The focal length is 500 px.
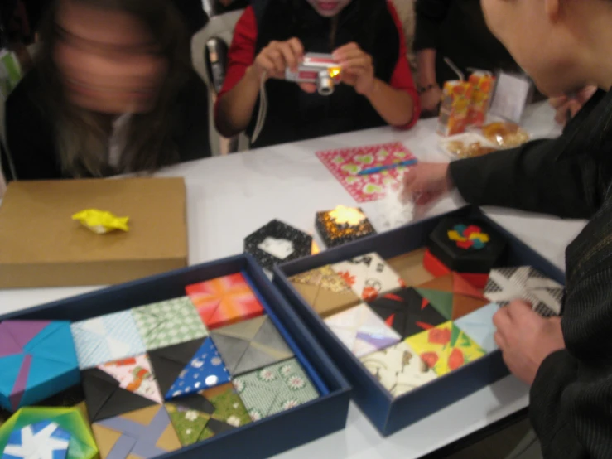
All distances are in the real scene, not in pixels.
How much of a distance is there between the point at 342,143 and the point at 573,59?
78 cm

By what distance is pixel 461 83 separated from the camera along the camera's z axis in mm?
1335

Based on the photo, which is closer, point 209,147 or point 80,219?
point 80,219

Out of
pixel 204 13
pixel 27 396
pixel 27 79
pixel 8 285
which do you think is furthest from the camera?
pixel 204 13

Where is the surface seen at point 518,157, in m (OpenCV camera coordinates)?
(0.43, -0.15, 1.02)

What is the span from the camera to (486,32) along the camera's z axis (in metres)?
1.68

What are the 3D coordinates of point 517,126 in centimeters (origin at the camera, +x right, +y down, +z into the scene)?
(59, -29, 141)

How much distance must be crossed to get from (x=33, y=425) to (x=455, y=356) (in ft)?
1.95

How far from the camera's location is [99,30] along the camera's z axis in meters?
1.01

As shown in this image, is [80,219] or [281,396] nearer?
[281,396]

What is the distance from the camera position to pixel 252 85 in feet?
4.24

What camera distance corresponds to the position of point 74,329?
30.5 inches

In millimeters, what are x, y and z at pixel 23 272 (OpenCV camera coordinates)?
(-483, 74, 854)

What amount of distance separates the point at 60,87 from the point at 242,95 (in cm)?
43

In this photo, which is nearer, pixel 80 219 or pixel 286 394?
pixel 286 394

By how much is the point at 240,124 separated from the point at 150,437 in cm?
93

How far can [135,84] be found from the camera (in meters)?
1.13

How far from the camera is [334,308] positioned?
2.73 feet

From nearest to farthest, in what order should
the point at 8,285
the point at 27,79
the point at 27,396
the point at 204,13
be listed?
the point at 27,396 → the point at 8,285 → the point at 27,79 → the point at 204,13

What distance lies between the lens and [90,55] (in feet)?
3.41

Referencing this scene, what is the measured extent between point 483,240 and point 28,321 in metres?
0.79

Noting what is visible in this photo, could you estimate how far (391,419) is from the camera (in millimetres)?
671

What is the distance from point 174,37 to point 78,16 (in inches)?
8.9
